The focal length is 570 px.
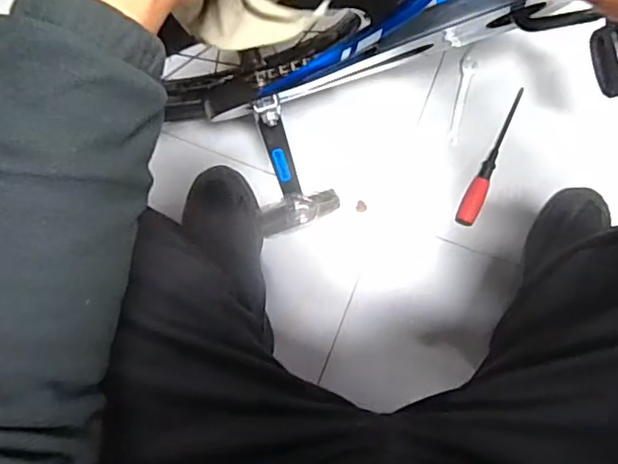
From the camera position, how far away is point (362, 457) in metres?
0.443

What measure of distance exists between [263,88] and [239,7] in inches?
8.68

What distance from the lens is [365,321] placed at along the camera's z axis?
31.98 inches

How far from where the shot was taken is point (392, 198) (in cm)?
79.4

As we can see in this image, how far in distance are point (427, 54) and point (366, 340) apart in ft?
1.329

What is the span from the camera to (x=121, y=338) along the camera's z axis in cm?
35.2

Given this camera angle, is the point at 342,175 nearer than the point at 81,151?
No

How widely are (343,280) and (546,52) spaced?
0.427m

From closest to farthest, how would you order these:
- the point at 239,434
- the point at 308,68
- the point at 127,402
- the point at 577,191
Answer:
the point at 127,402
the point at 239,434
the point at 308,68
the point at 577,191

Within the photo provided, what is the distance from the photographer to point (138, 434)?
14.73 inches

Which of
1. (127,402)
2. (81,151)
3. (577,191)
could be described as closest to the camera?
(81,151)

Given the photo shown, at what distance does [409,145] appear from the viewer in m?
0.788

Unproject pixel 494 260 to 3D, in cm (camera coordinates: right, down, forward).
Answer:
(25.9, 4.0, 78.8)

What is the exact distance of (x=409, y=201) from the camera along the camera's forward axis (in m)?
0.794

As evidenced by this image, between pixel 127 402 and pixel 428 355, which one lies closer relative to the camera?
pixel 127 402

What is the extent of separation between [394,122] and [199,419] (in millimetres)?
516

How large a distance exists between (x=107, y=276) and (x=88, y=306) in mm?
18

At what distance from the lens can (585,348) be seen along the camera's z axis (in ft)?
1.318

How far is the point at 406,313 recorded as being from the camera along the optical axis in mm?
809

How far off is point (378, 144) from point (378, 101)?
2.32 inches

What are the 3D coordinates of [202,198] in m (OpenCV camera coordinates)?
(-0.141, -0.044, 0.773)

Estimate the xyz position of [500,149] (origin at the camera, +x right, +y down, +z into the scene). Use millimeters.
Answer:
(265, -114, 781)

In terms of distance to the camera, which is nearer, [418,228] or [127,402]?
[127,402]
